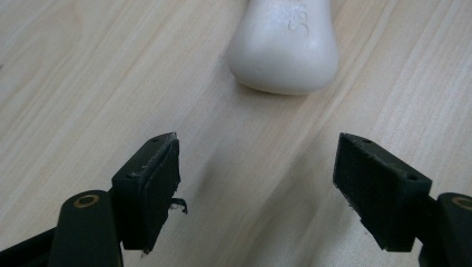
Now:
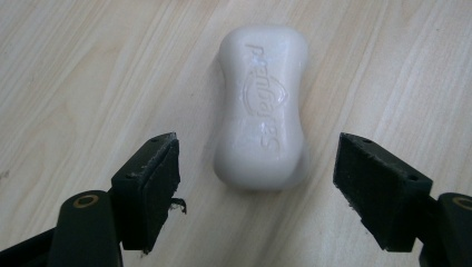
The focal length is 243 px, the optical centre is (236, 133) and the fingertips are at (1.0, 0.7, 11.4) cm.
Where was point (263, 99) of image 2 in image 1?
out of view
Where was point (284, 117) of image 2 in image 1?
[317, 6]
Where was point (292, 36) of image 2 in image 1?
out of view
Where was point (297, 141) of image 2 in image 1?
[328, 32]
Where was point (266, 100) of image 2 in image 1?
out of view
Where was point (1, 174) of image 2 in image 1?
out of view
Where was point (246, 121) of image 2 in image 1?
[273, 4]
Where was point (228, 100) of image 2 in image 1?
out of view
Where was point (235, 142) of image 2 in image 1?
[258, 24]
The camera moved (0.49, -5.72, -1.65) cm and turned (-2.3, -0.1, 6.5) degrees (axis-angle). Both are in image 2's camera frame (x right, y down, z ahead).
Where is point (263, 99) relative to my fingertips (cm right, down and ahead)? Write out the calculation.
In image 1: out of view, so can't triangulate
Depth ≈ 12.2 cm
Right of the camera = (x - centre x) · depth / focal length = (263 - 236) · 12.2 / 243 = 1.4 cm
Down from the camera = (y - centre y) · depth / focal length = (99 - 133) · 12.2 / 243 = -1.7 cm
From the fingertips = (right, down, depth) - fingertips = (1.4, -1.7, 12.2) - (1.0, 0.7, 11.4) = (0.4, -2.4, 0.8) cm
Would closing now pinch that exact spot? no
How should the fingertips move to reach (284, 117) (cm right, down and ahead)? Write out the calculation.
In image 1: (317, 6)
Lens distortion: small
Corrected for the turn = (317, 6) rotated by (2.3, 0.1, -6.5) degrees = (304, -15)
Disparity in y = -15 - 117 = -132 px
Pixels from centre = -15 - 133 = -148 px
Depth = (focal length · move down - pixels from centre · move ahead) / disparity = (243 · (-5.72) - (-148) · (-1.65)) / (-132) = (-1389.96 - 244.2) / (-132) = -1634.16 / (-132) = 12.4 cm
Right of the camera = (x - centre x) · depth / focal length = (284 - 236) · 12.4 / 243 = 2.4 cm
Down from the camera = (y - centre y) · depth / focal length = (117 - 133) · 12.4 / 243 = -0.8 cm
From the fingertips = (right, down, depth) - fingertips = (2.4, -0.8, 12.4) - (1.0, 0.7, 11.4) = (1.4, -1.5, 1.0) cm
Would closing now pinch that exact spot? maybe
